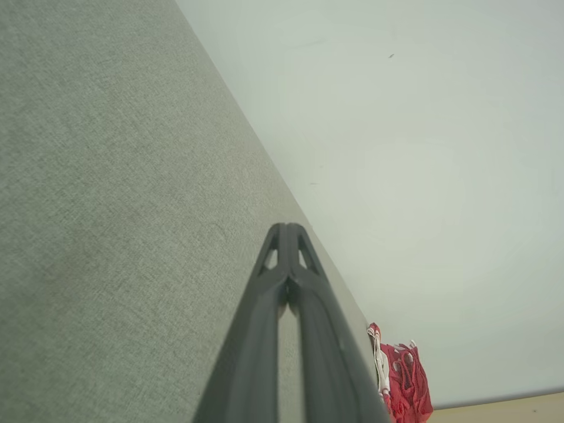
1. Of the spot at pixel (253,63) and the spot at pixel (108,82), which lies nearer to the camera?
The spot at pixel (108,82)
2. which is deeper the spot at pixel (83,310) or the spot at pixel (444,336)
The spot at pixel (444,336)
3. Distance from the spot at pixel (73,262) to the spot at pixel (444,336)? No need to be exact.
109 centimeters
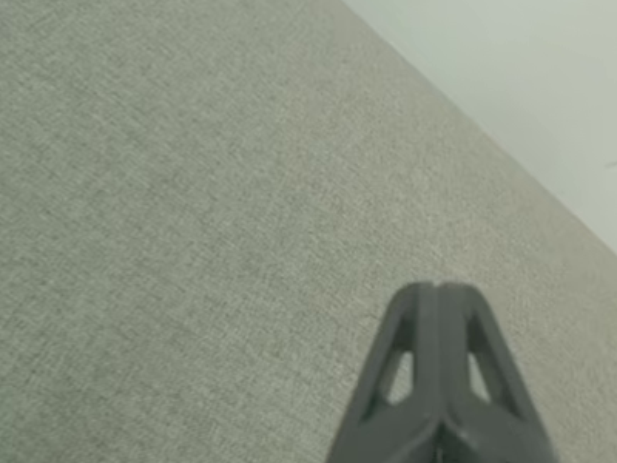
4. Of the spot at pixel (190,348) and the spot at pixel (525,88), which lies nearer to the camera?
The spot at pixel (190,348)
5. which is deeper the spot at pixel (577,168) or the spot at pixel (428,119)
The spot at pixel (577,168)
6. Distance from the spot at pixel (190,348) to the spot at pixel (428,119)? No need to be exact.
23 centimeters
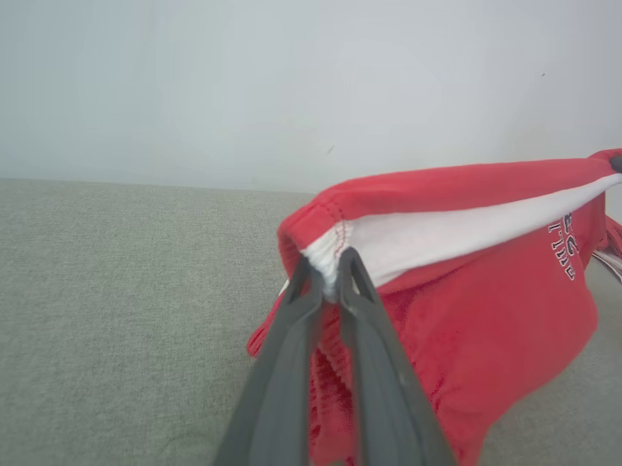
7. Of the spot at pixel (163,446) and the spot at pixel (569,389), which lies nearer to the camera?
The spot at pixel (163,446)
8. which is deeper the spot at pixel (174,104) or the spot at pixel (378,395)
The spot at pixel (174,104)
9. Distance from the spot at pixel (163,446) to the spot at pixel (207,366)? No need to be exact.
4 centimeters
